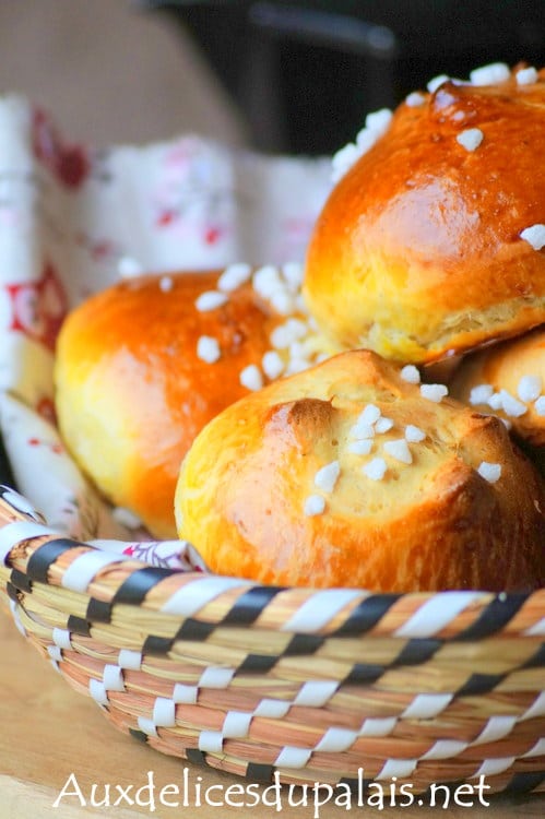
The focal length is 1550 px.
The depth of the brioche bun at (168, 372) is 17.8 in.
